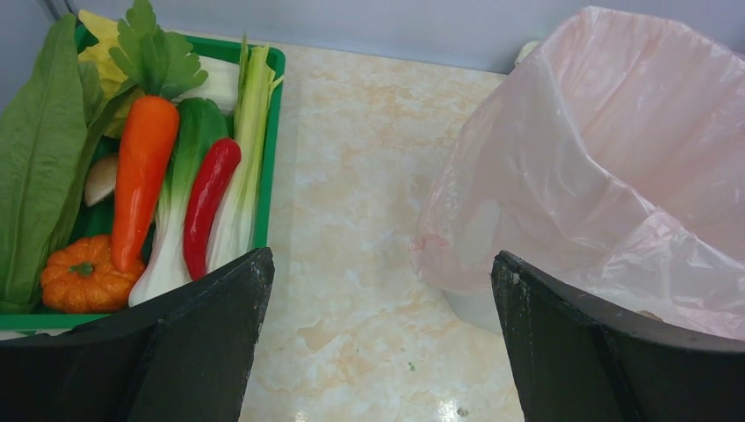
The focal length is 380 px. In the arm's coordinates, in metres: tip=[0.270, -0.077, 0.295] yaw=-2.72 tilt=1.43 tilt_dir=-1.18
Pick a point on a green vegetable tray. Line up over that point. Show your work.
Green vegetable tray: at (47, 321)
Where the gripper would land: (318, 375)
Gap right in the image: about -0.222 m
Gap up in the image: about 0.021 m
Image right, in the arm's axes = (cos(yaw), sin(yaw)) = (cos(-2.72), sin(-2.72)) = (-0.912, -0.409)
Image up, in the arm's axes = (-sin(yaw), cos(yaw)) = (0.409, -0.912)
Move = gap right * image right + gap up * image up = -0.222 * (-0.912, -0.409) + 0.021 * (0.409, -0.912) = (0.211, 0.072) m
New position = tip + move = (0.270, -0.077) + (0.211, 0.072) = (0.481, -0.005) m
Length of the move = sqrt(0.211^2 + 0.072^2) = 0.223 m
Already lined up (within 0.02 m)? 0.223 >= 0.02, so no
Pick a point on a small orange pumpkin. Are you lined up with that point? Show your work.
Small orange pumpkin: at (86, 287)
Where the gripper would land: (318, 375)
Gap right in the image: about -0.208 m
Gap up in the image: about 0.052 m
Image right, in the arm's axes = (cos(yaw), sin(yaw)) = (cos(-2.72), sin(-2.72)) = (-0.912, -0.409)
Image up, in the arm's axes = (-sin(yaw), cos(yaw)) = (0.409, -0.912)
Move = gap right * image right + gap up * image up = -0.208 * (-0.912, -0.409) + 0.052 * (0.409, -0.912) = (0.211, 0.038) m
New position = tip + move = (0.270, -0.077) + (0.211, 0.038) = (0.481, -0.039) m
Length of the move = sqrt(0.211^2 + 0.038^2) = 0.214 m
Lined up (within 0.02 m)? 0.214 >= 0.02, so no
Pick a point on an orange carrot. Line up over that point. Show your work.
Orange carrot: at (151, 125)
Where the gripper would land: (318, 375)
Gap right in the image: about -0.186 m
Gap up in the image: about 0.199 m
Image right, in the arm's axes = (cos(yaw), sin(yaw)) = (cos(-2.72), sin(-2.72)) = (-0.912, -0.409)
Image up, in the arm's axes = (-sin(yaw), cos(yaw)) = (0.409, -0.912)
Move = gap right * image right + gap up * image up = -0.186 * (-0.912, -0.409) + 0.199 * (0.409, -0.912) = (0.251, -0.105) m
New position = tip + move = (0.270, -0.077) + (0.251, -0.105) = (0.521, -0.182) m
Length of the move = sqrt(0.251^2 + (-0.105)^2) = 0.272 m
Already lined up (within 0.02 m)? 0.272 >= 0.02, so no
